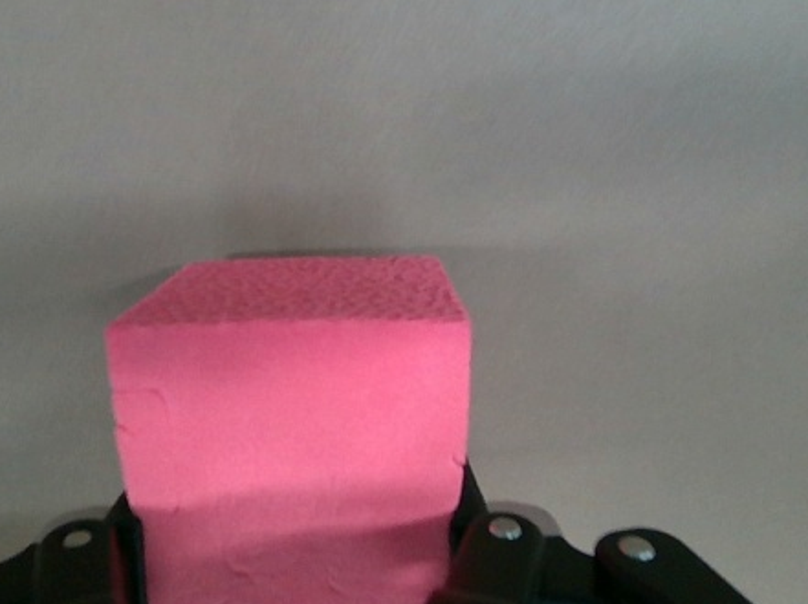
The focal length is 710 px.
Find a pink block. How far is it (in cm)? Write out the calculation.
Location: (292, 390)
Endpoints: (120, 449), (464, 449)
Size in pixels = 464 - 120 = 344 px
Physical size ≈ 5.6 cm
Depth = focal length * physical size / size in pixels = 710 * 5.6 / 344 = 11.6 cm
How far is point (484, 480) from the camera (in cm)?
19.7
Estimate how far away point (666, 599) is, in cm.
9.5
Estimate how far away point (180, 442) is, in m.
0.114
